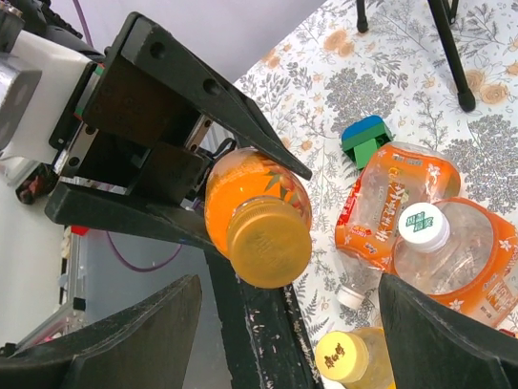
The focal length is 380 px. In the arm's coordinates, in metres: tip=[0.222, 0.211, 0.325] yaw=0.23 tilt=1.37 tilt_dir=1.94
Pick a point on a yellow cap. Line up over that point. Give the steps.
Yellow cap: at (268, 234)
Where the gripper would land: (459, 364)
Error right in the image ~ -0.014 m
Error up in the image ~ 0.026 m
Image right, in the arm's axes = (cos(yaw), sin(yaw)) = (cos(0.23), sin(0.23)) = (0.974, 0.228)
Image up, in the arm's axes = (-sin(yaw), cos(yaw)) = (-0.228, 0.974)
Move = error right * image right + error up * image up = -0.014 * (0.974, 0.228) + 0.026 * (-0.228, 0.974) = (-0.020, 0.022) m
Goal = tip + move = (0.222, 0.211) + (-0.020, 0.022) = (0.202, 0.233) m
Length of the move = sqrt((-0.020)**2 + 0.022**2) = 0.030 m
Lined up to begin with (within 0.02 m)? 0.030 >= 0.02, so no
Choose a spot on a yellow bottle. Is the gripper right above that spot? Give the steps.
Yellow bottle: at (353, 358)
Where the gripper would land: (459, 364)
Error right in the image ~ -0.017 m
Error up in the image ~ -0.017 m
Image right, in the arm's axes = (cos(yaw), sin(yaw)) = (cos(0.23), sin(0.23)) = (0.974, 0.228)
Image up, in the arm's axes = (-sin(yaw), cos(yaw)) = (-0.228, 0.974)
Move = error right * image right + error up * image up = -0.017 * (0.974, 0.228) + (-0.017) * (-0.228, 0.974) = (-0.013, -0.020) m
Goal = tip + move = (0.222, 0.211) + (-0.013, -0.020) = (0.209, 0.191) m
Length of the move = sqrt((-0.013)**2 + (-0.020)**2) = 0.024 m
Lined up (within 0.02 m)? 0.024 >= 0.02, so no
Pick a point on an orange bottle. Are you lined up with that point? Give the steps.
Orange bottle: at (258, 209)
Where the gripper would land: (459, 364)
Error right in the image ~ -0.017 m
Error up in the image ~ 0.038 m
Image right, in the arm's axes = (cos(yaw), sin(yaw)) = (cos(0.23), sin(0.23)) = (0.974, 0.228)
Image up, in the arm's axes = (-sin(yaw), cos(yaw)) = (-0.228, 0.974)
Move = error right * image right + error up * image up = -0.017 * (0.974, 0.228) + 0.038 * (-0.228, 0.974) = (-0.025, 0.033) m
Goal = tip + move = (0.222, 0.211) + (-0.025, 0.033) = (0.197, 0.244) m
Length of the move = sqrt((-0.025)**2 + 0.033**2) = 0.041 m
Lined up (within 0.02 m)? 0.041 >= 0.02, so no
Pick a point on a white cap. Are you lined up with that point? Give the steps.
White cap: at (423, 224)
Where the gripper would land: (459, 364)
Error right in the image ~ 0.032 m, after correcting for the viewing angle (in raw pixels, the point is left of the landing spot)
Error up in the image ~ 0.065 m
Image right, in the arm's axes = (cos(yaw), sin(yaw)) = (cos(0.23), sin(0.23)) = (0.974, 0.228)
Image up, in the arm's axes = (-sin(yaw), cos(yaw)) = (-0.228, 0.974)
Move = error right * image right + error up * image up = 0.032 * (0.974, 0.228) + 0.065 * (-0.228, 0.974) = (0.016, 0.071) m
Goal = tip + move = (0.222, 0.211) + (0.016, 0.071) = (0.238, 0.282) m
Length of the move = sqrt(0.016**2 + 0.071**2) = 0.073 m
Lined up (within 0.02 m)? 0.073 >= 0.02, so no
